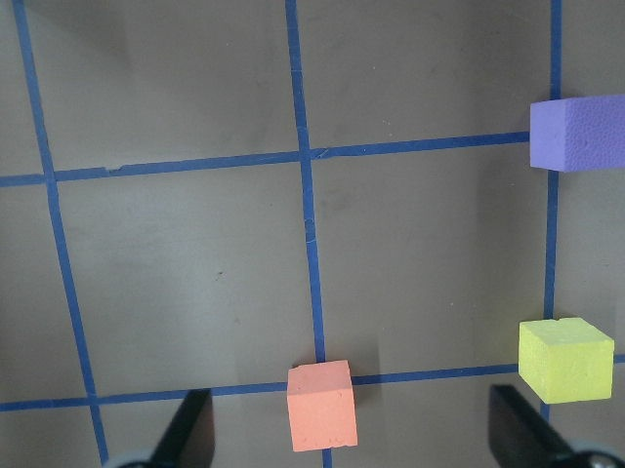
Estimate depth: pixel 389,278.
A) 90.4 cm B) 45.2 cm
B
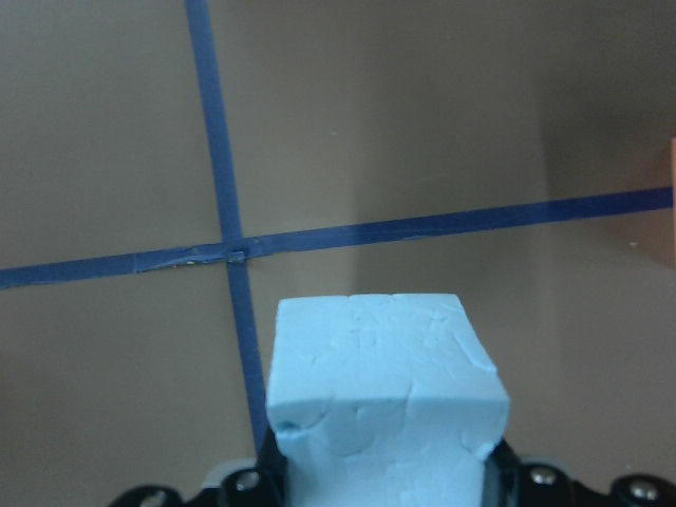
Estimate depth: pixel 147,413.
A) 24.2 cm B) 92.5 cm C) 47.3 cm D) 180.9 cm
A
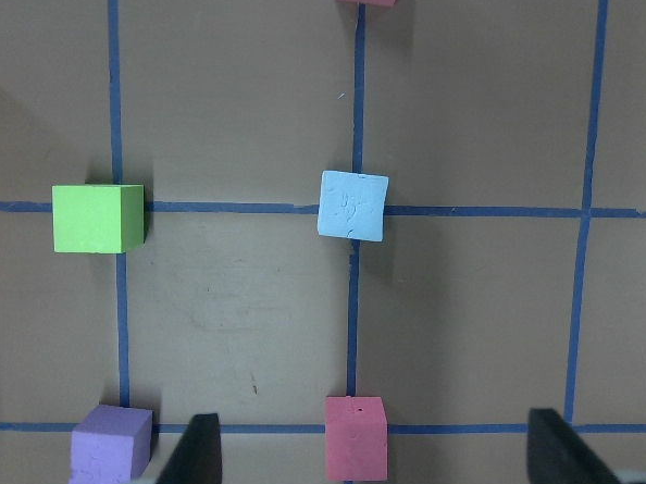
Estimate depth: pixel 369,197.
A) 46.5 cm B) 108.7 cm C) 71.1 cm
A
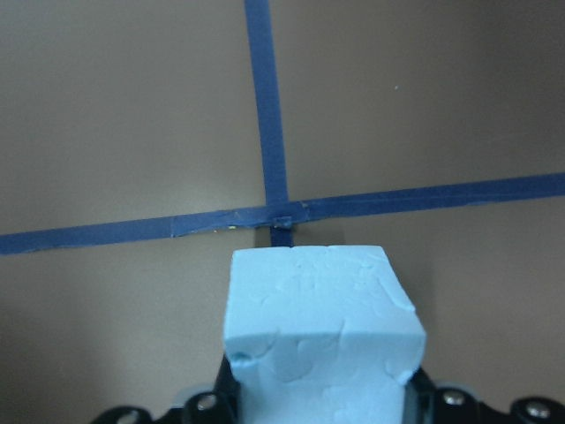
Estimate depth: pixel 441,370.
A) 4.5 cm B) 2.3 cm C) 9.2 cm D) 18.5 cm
D
